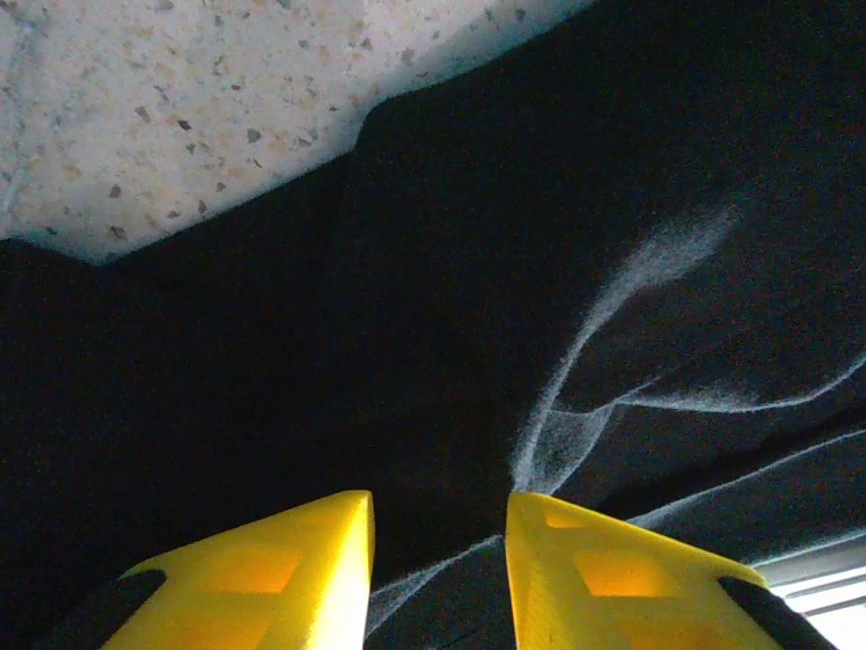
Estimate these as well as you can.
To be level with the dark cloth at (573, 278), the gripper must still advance 1.4 inches.
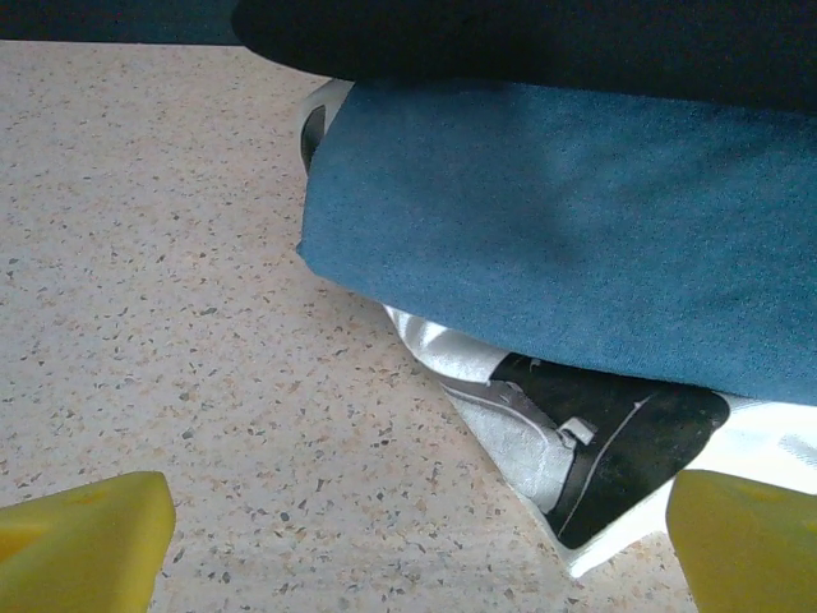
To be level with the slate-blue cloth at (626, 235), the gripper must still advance 2.8 inches.
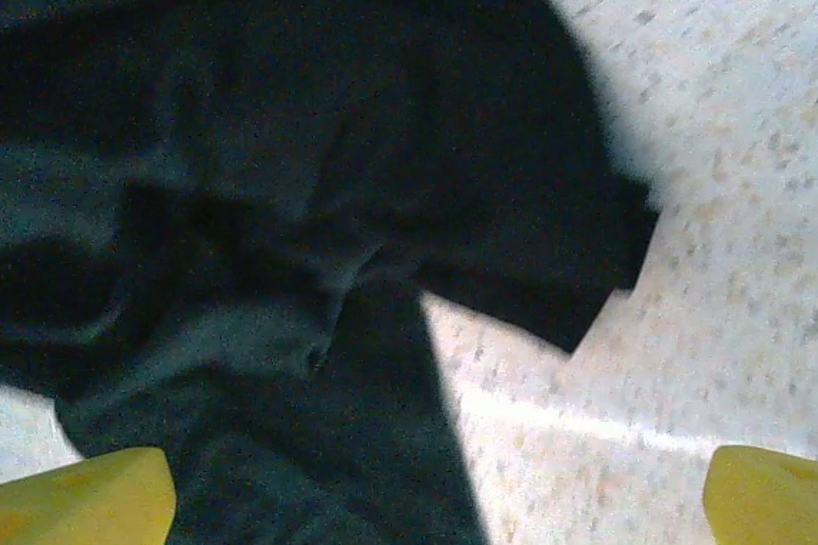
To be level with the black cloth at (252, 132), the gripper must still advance 2.9 inches.
